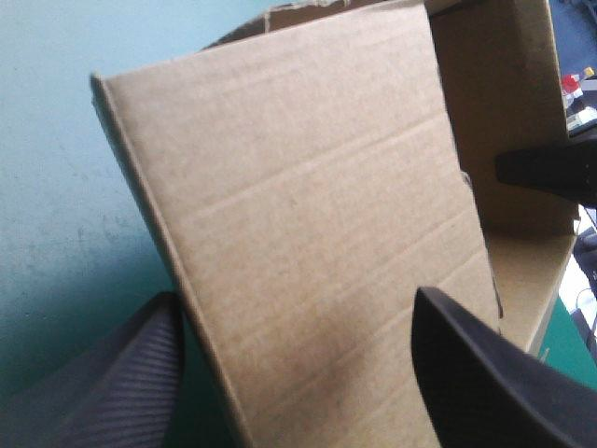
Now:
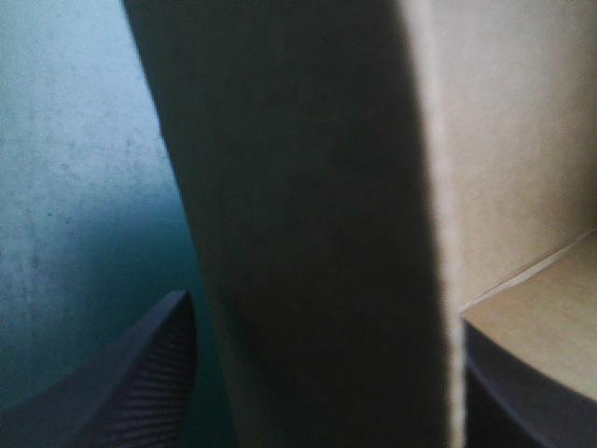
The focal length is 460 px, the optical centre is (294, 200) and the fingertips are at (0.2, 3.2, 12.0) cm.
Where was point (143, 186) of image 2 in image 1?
[101, 268]
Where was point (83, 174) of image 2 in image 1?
[48, 270]
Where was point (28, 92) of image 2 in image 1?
out of view
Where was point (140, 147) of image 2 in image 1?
[91, 234]
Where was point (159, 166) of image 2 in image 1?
[110, 247]
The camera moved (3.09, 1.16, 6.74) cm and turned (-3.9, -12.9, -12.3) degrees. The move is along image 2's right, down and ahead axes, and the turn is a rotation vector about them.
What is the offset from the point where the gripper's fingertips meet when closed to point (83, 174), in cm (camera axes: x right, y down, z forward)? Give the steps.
Match in image 1: (48, 270)
Lens distortion: small
With the camera's turn undone = (48, 270) rotated by (3.9, 12.9, 12.3) degrees = (164, 195)
Disparity in x = 164 - 83 = 81 px
Pixels from centre = 164 - 294 = -130 px
Depth = (focal length * move right - pixels from centre * move ahead) / disparity = (460 * 3.09 - (-130) * 6.74) / 81 = (1421.4 - (-876.2)) / 81 = 2297.6 / 81 = 28.4 cm
Right of the camera = (x - centre x) * depth / focal length = (83 - 294) * 28.4 / 460 = -13.0 cm
Down from the camera = (y - centre y) * depth / focal length = (174 - 200) * 28.4 / 460 = -1.6 cm
Offset = (right, down, depth) - fingertips = (-13.0, -1.6, 28.4) - (0.2, 3.2, 12.0) = (-13.2, -4.8, 16.4) cm
Between the fingers? no
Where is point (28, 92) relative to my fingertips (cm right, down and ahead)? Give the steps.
Match in image 1: out of view, so can't triangulate
Estimated depth: about 27.8 cm
Right of the camera: about -15.9 cm
Down from the camera: about -6.5 cm
Offset = (right, down, depth) - fingertips = (-15.9, -6.5, 27.8) - (0.2, 3.2, 12.0) = (-16.1, -9.7, 15.8) cm
Between the fingers? no
